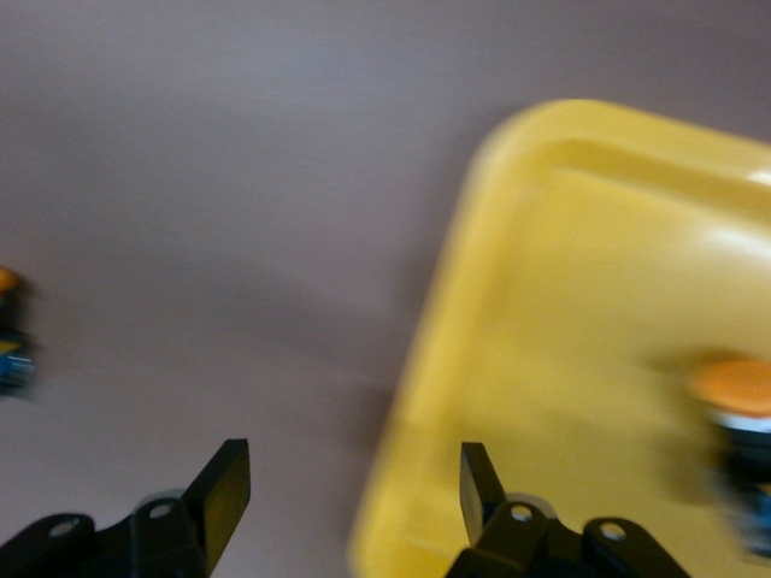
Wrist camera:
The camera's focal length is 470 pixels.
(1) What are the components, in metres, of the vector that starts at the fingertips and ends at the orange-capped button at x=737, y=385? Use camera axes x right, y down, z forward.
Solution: (0.157, -0.020, 0.030)
